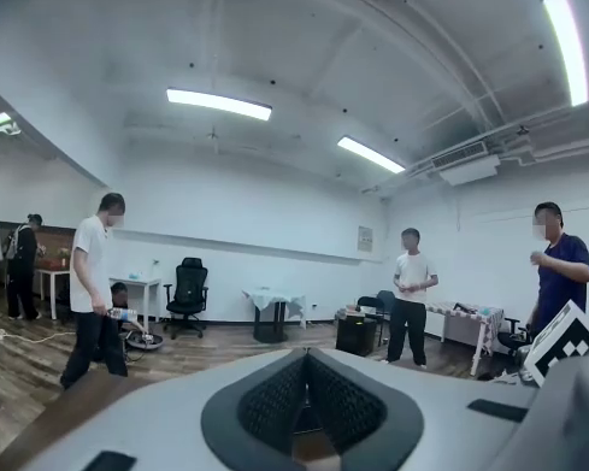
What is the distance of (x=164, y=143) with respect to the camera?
2.952 m

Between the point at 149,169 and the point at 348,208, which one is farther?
the point at 348,208

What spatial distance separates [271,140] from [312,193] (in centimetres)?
133.7

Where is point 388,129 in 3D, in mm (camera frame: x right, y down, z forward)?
(1539, -1825, 2661)

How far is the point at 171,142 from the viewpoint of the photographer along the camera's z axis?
3005 millimetres

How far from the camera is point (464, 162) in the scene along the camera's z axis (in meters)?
2.140

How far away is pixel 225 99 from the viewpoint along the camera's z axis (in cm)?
180.5

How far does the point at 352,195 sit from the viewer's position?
13.726ft

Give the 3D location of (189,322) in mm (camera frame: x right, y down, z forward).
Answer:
(-1755, 1390, 2581)

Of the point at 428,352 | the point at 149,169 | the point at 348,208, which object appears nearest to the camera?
the point at 428,352

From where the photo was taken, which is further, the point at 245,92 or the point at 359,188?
the point at 359,188

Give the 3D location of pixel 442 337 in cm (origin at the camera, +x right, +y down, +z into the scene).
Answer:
(275.6, 184.6, 243.9)

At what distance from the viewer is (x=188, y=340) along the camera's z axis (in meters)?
2.146

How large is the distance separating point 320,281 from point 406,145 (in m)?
3.169

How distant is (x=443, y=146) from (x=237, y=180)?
153.81 inches

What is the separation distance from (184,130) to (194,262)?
2280mm

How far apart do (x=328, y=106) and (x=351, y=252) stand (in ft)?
9.539

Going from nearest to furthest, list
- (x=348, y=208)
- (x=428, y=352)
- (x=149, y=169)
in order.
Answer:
(x=428, y=352), (x=149, y=169), (x=348, y=208)

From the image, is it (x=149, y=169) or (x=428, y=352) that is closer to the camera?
(x=428, y=352)

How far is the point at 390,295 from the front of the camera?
354.7 centimetres

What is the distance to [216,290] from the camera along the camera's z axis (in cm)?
302.3

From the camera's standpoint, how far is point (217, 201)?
3199 mm

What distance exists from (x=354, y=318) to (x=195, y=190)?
3.367 m
